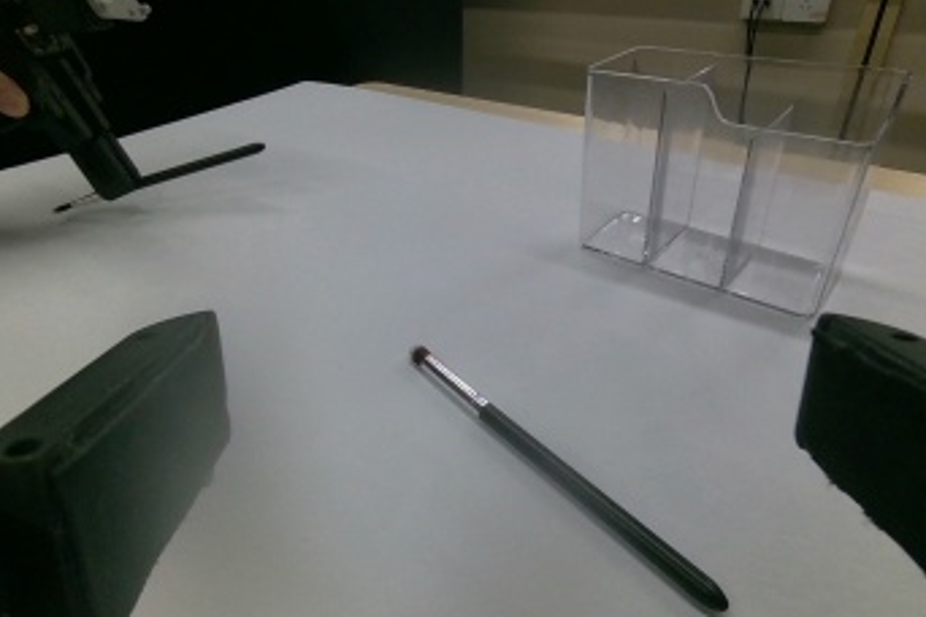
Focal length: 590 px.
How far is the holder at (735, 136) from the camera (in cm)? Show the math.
Actual size ~ 12.7 cm
Opposite edges: (584, 167), (865, 194)
Apparent size = sqrt((865 - 584)**2 + (194 - 167)**2) = 282 px
Distance = focal length * actual size / apparent size = 590 * 12.7 / 282 = 26.6 cm
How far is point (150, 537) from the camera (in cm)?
6.6
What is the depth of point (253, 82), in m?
1.012
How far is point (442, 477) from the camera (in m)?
0.212
